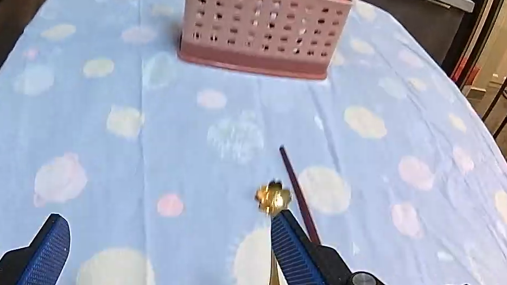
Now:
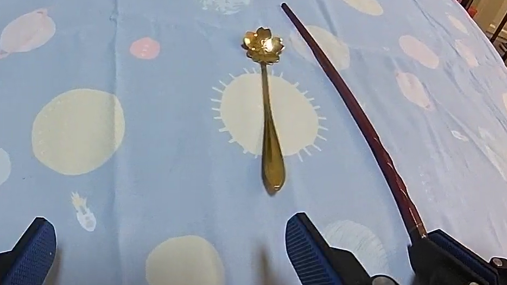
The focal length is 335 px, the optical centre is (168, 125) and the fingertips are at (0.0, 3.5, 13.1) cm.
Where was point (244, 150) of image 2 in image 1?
out of view
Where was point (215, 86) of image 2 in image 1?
[231, 244]
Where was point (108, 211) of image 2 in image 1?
out of view
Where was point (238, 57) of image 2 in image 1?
[251, 211]
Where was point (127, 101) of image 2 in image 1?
[157, 261]
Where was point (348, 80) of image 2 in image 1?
[346, 223]
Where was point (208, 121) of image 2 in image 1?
[224, 279]
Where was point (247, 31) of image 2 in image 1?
[260, 185]
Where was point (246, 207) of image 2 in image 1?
out of view
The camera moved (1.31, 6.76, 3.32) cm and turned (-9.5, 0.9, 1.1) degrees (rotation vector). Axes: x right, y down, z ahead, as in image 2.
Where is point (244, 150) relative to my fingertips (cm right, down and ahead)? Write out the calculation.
Same point in image 1: out of view, so can't triangulate
Depth by eye ~ 17.1 cm
Right of the camera = (x - centre x) * depth / focal length = (244 - 168) * 17.1 / 335 = 3.9 cm
Down from the camera = (y - centre y) * depth / focal length = (150 - 125) * 17.1 / 335 = 1.3 cm
Offset = (right, down, depth) - fingertips = (3.9, 1.3, 17.1) - (0.0, 3.5, 13.1) = (3.9, -2.2, 4.0) cm
Would the fingertips close on that exact spot? no
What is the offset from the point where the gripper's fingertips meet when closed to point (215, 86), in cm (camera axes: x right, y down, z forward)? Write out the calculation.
Same point in image 1: (231, 244)
Lens distortion: too large to triangulate
Depth by eye ~ 19.6 cm
Right of the camera = (x - centre x) * depth / focal length = (215 - 168) * 19.6 / 335 = 2.7 cm
Down from the camera = (y - centre y) * depth / focal length = (86 - 125) * 19.6 / 335 = -2.3 cm
Offset = (right, down, depth) - fingertips = (2.7, -2.3, 19.6) - (0.0, 3.5, 13.1) = (2.7, -5.8, 6.5) cm
Would the fingertips close on that exact spot? no
